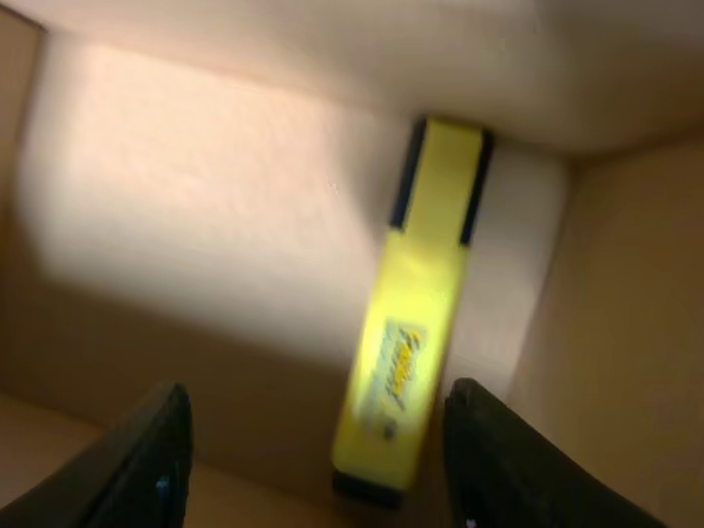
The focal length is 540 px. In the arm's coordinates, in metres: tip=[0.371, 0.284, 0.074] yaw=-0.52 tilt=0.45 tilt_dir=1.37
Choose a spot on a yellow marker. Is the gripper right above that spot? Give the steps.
Yellow marker: pixel (425, 251)
Where the gripper would land: (351, 335)
Gap right in the picture ≈ 0.022 m
Gap up in the picture ≈ 0.028 m
Picture right, in the arm's axes = (cos(yaw), sin(yaw)) = (cos(-0.52), sin(-0.52)) = (0.868, -0.497)
Picture up, in the arm's axes = (-sin(yaw), cos(yaw)) = (0.497, 0.868)
Move = gap right × picture right + gap up × picture up = 0.022 × (0.868, -0.497) + 0.028 × (0.497, 0.868) = (0.033, 0.013) m
Goal = tip + move = (0.371, 0.284) + (0.033, 0.013) = (0.404, 0.297) m
Distance to move = √(0.033² + 0.013²) = 0.035 m
Lined up (within 0.02 m)? 0.035 ≥ 0.02, so no
